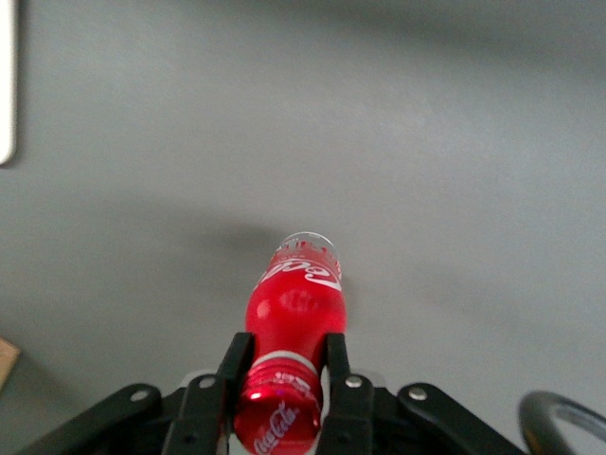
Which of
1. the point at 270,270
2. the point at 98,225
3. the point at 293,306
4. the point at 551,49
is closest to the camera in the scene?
the point at 293,306

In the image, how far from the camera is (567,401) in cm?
48.5

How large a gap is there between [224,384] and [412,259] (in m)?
0.382

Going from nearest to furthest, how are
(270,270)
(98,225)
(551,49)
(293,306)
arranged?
(293,306) → (270,270) → (551,49) → (98,225)

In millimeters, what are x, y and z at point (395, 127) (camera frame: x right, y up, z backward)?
(103, 118, -428)

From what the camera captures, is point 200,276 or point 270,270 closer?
point 270,270

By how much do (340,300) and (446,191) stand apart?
321 millimetres

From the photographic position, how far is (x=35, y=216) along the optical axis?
48.0 centimetres

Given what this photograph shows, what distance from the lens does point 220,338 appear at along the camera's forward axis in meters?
0.499

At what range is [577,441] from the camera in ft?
1.628

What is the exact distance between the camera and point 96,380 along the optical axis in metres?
0.527

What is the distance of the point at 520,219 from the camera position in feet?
1.443

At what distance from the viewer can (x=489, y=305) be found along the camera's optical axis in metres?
0.464

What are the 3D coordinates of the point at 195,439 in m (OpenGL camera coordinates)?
(-0.024, -0.046, -0.079)

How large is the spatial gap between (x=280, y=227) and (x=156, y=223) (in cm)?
16.2

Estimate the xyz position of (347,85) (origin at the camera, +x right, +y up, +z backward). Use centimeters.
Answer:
(4.6, 16.5, -42.2)

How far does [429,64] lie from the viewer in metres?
0.411

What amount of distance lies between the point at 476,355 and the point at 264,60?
1.507ft

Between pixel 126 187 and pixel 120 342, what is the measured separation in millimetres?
222

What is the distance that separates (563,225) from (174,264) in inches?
19.32

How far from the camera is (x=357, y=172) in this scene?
441 millimetres

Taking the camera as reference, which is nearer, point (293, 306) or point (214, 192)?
point (293, 306)

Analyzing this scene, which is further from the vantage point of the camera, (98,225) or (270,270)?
(98,225)
